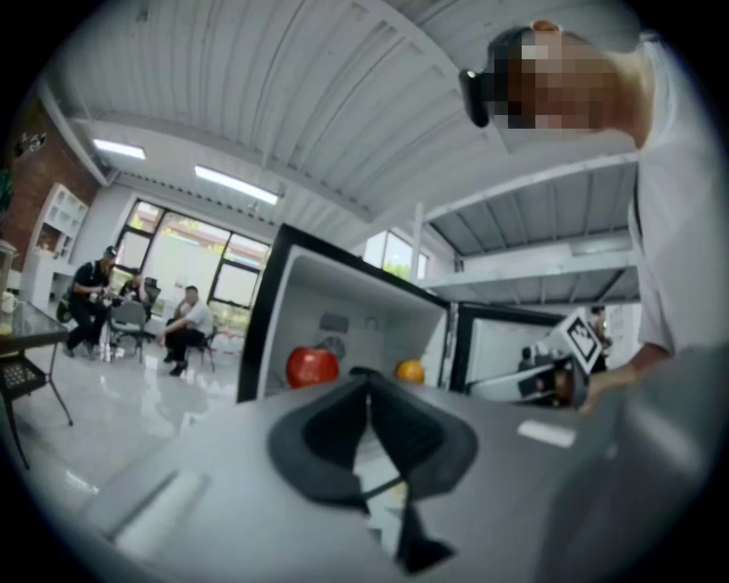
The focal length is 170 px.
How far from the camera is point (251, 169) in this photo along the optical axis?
179.8cm

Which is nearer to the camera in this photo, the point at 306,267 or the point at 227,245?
the point at 306,267

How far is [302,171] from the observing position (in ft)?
6.266

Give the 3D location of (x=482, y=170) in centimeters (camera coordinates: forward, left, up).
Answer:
(128.1, -113.3, 118.7)

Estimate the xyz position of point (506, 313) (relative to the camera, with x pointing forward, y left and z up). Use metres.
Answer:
(0.348, -0.340, -0.054)

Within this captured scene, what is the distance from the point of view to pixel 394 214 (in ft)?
7.311

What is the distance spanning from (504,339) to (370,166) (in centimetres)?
211.4

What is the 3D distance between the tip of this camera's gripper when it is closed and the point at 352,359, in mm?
386

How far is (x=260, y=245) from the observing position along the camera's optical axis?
3407 millimetres

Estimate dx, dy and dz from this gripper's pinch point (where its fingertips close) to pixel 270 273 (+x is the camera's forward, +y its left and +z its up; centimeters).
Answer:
(6.8, 11.6, 7.3)

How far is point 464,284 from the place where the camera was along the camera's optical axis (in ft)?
2.295

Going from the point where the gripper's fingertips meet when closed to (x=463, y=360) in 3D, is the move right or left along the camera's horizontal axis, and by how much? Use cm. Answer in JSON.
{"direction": "right", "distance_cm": 20.9}

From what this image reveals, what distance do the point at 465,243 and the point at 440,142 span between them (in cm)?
108.7

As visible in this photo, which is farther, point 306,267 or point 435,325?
point 435,325

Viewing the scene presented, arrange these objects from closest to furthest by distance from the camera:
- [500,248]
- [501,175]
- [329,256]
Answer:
[329,256]
[500,248]
[501,175]

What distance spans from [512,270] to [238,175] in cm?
327.4

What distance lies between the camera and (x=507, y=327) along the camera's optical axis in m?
0.342

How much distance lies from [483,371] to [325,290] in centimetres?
41.2

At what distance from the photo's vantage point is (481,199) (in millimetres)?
704

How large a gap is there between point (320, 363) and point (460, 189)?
6.882 feet

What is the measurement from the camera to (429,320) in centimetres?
42.1

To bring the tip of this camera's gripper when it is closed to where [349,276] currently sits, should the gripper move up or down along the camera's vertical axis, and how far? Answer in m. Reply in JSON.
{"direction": "up", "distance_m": 0.076}

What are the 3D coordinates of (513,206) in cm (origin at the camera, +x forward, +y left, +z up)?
(68.5, -77.2, 44.7)

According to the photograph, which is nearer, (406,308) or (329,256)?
(329,256)

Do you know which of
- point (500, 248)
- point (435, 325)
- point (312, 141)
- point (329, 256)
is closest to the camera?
point (329, 256)

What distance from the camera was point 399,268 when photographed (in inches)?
180.10

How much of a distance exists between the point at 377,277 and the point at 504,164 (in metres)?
1.891
